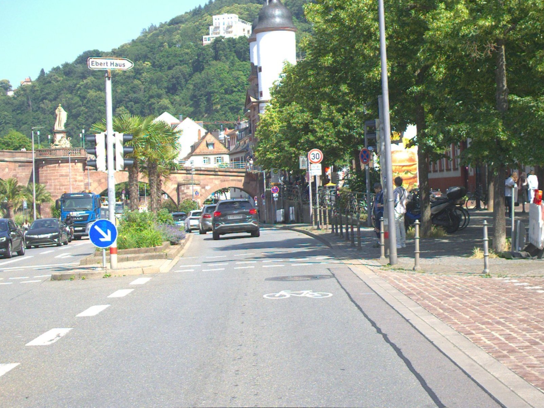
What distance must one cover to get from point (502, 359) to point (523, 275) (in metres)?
9.71

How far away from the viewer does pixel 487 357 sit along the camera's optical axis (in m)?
10.2

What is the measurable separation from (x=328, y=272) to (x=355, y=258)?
4.58m

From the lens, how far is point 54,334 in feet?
42.8

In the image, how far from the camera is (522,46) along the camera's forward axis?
82.2ft

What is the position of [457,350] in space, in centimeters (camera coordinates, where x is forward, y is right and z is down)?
(1074, 170, 134)

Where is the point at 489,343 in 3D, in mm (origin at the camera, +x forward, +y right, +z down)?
(10938, 2037, 1302)

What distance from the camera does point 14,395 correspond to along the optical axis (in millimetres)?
8952

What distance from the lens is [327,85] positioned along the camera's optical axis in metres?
31.1

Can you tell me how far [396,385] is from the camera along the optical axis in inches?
356

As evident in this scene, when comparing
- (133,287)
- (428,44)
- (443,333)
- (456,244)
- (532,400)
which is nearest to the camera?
(532,400)

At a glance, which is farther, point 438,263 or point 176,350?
point 438,263

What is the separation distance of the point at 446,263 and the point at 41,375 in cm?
1437

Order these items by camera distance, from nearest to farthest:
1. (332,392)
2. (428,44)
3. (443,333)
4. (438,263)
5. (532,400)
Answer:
(532,400)
(332,392)
(443,333)
(438,263)
(428,44)

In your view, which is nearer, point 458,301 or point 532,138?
point 458,301

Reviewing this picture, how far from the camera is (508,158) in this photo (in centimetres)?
2362

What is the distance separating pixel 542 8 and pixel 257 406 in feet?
49.6

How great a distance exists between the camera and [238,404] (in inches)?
327

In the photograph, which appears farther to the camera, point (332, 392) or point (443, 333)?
point (443, 333)

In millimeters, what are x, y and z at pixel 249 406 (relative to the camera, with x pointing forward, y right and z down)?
(8178, -162, 1414)

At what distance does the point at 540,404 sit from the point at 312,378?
2107 mm

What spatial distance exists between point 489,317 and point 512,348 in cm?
266

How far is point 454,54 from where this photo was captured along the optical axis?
23.9 metres
